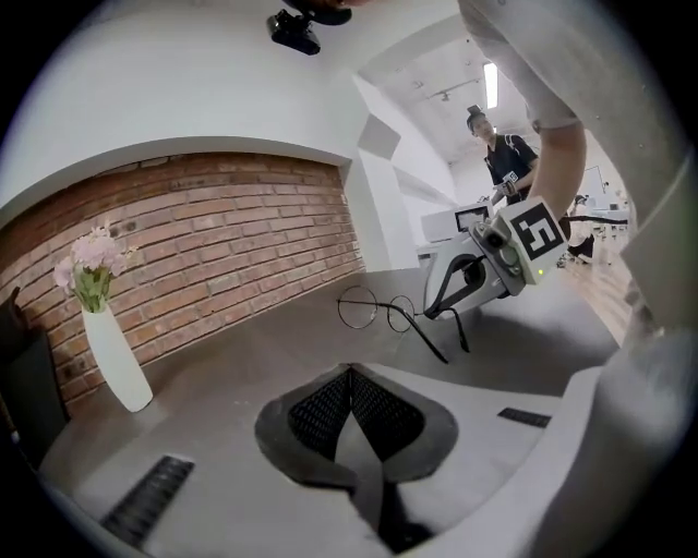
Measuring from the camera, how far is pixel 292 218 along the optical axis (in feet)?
2.447

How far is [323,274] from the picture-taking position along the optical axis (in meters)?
0.854

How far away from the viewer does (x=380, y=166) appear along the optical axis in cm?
99.1

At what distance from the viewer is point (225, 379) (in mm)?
203

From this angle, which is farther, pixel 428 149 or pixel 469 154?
pixel 469 154

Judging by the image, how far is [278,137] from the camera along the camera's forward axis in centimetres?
54.7

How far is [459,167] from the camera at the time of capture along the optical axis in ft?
10.833

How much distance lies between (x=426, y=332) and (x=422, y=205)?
2326 mm

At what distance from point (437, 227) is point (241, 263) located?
145.4 centimetres

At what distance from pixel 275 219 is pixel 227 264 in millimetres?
289

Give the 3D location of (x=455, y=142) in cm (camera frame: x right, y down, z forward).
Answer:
(244.1, -323.3, 280.6)

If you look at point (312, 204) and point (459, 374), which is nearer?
point (459, 374)

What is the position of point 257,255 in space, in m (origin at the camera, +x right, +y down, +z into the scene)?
(-0.389, -0.095, 0.619)

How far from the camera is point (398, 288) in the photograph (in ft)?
1.453

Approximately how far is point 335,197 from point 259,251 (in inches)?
23.11

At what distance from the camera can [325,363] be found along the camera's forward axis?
207 millimetres

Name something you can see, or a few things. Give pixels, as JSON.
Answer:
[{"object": "vase", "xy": [115, 353]}, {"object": "glasses", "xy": [372, 311]}]

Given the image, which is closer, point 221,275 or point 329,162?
point 221,275
